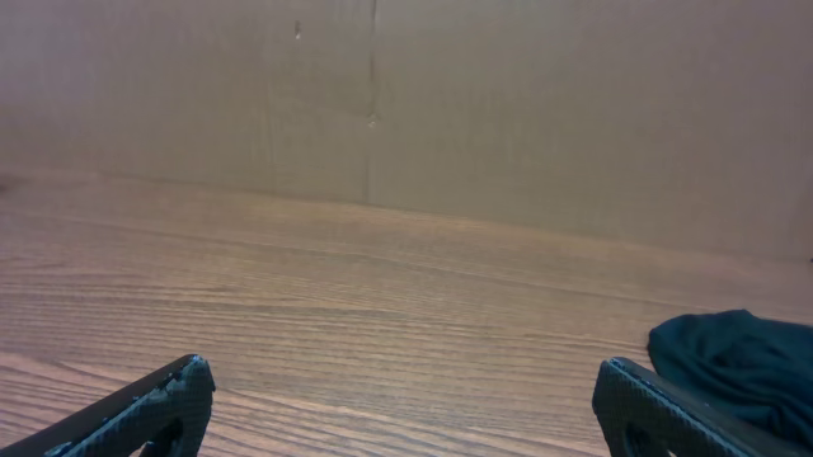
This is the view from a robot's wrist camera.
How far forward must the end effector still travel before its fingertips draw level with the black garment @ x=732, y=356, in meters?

approx. 0.210 meters

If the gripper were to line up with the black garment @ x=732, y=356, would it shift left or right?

right

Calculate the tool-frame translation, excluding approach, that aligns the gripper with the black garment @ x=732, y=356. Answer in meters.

right 0.289 meters and down 0.182 meters

